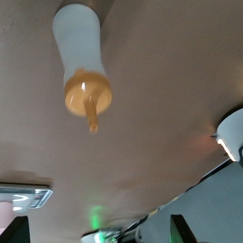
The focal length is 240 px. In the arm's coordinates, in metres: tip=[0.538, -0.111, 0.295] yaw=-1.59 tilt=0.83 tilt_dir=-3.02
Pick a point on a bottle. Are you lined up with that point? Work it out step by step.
Bottle: pixel (78, 56)
Spot straight below the gripper: (74, 18)
Gap right in the image: about -0.001 m
Gap up in the image: about -0.009 m
Image right, in the arm's axes = (cos(yaw), sin(yaw)) = (cos(-1.59), sin(-1.59)) = (-0.019, -1.000)
Image up, in the arm's axes = (-sin(yaw), cos(yaw)) = (1.000, -0.019)
Move = gap right * image right + gap up * image up = -0.001 * (-0.019, -1.000) + (-0.009) * (1.000, -0.019) = (-0.009, 0.001) m
Goal = tip + move = (0.538, -0.111) + (-0.009, 0.001) = (0.529, -0.110) m
Distance to move = sqrt((-0.009)^2 + 0.001^2) = 0.009 m
Lined up (within 0.02 m)? 0.009 < 0.02, so yes
